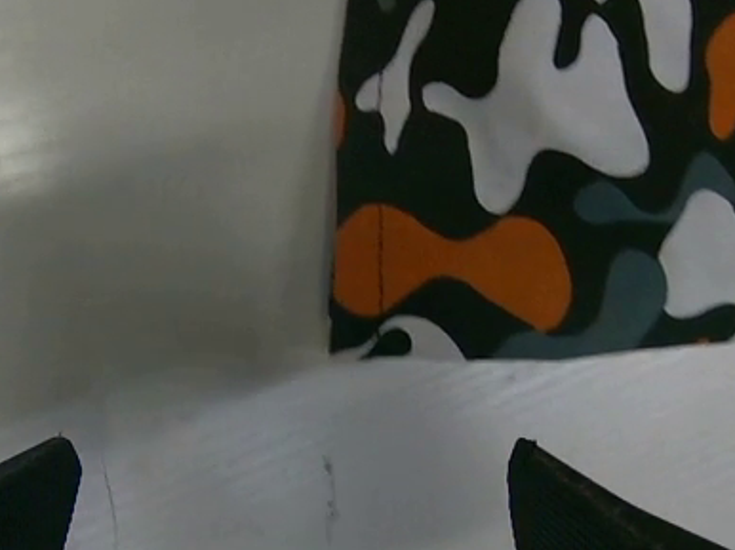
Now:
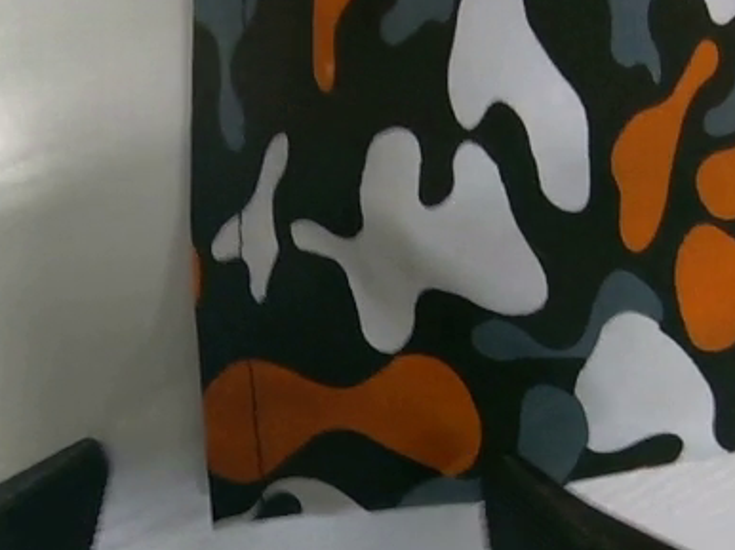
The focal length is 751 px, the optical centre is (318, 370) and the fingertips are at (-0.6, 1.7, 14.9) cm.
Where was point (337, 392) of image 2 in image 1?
[450, 244]
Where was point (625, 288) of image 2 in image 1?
[708, 169]
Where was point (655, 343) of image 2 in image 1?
[730, 221]
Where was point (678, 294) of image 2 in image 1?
out of view
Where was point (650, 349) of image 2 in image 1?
[725, 225]
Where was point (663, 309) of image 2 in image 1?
out of view
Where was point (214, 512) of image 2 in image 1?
[332, 344]
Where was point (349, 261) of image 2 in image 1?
[472, 123]
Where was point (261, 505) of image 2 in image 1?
[377, 338]
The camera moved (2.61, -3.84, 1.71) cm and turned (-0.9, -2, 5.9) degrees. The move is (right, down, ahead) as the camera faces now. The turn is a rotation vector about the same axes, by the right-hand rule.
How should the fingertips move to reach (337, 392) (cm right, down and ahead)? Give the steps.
In image 1: (450, 244)
Lens distortion: small
With the camera's turn undone = (450, 244) rotated by (0.9, 2, -5.9) degrees = (463, 217)
Disparity in y = 217 - 392 = -175 px
Pixels from centre = 217 - 370 = -153 px
Depth = (focal length * move down - pixels from centre * move ahead) / disparity = (751 * (-3.84) - (-153) * 1.71) / (-175) = (-2883.84 - (-261.63)) / (-175) = -2622.21 / (-175) = 15.0 cm
Right of the camera = (x - centre x) * depth / focal length = (337 - 318) * 15.0 / 751 = 0.4 cm
Down from the camera = (y - centre y) * depth / focal length = (392 - 370) * 15.0 / 751 = 0.4 cm
Offset = (right, down, depth) - fingertips = (0.4, 0.4, 15.0) - (-0.6, 1.7, 14.9) = (1.0, -1.3, 0.1) cm
Would the fingertips close on that exact spot? maybe
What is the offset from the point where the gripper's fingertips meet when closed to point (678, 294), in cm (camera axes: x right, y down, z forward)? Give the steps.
In image 1: out of view, so can't triangulate
Depth by eye ≈ 15.6 cm
Right of the camera = (x - centre x) * depth / focal length = (678 - 318) * 15.6 / 751 = 7.5 cm
Down from the camera = (y - centre y) * depth / focal length = (294 - 370) * 15.6 / 751 = -1.6 cm
Offset = (right, down, depth) - fingertips = (7.5, -1.6, 15.6) - (-0.6, 1.7, 14.9) = (8.1, -3.3, 0.7) cm
Would the fingertips close on that exact spot? no
